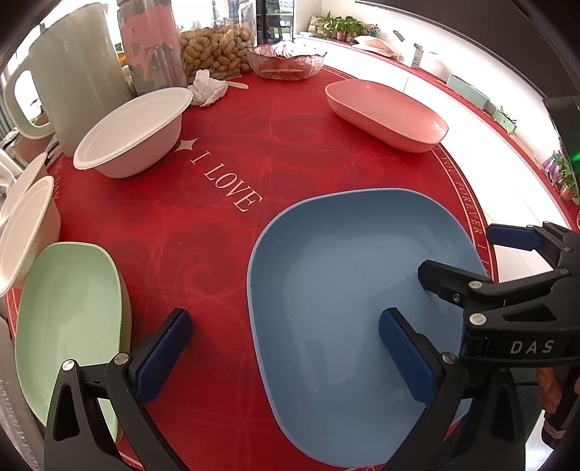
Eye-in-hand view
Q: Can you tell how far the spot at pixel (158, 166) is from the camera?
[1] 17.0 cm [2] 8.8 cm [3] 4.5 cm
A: 1
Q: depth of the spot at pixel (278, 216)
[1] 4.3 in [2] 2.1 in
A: 1
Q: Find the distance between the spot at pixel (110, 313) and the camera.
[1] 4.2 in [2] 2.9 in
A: 1
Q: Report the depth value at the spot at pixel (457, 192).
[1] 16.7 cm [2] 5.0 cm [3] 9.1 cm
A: 1
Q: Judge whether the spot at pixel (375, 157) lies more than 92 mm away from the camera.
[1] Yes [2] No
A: 1
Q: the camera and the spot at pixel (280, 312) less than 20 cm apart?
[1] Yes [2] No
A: 1
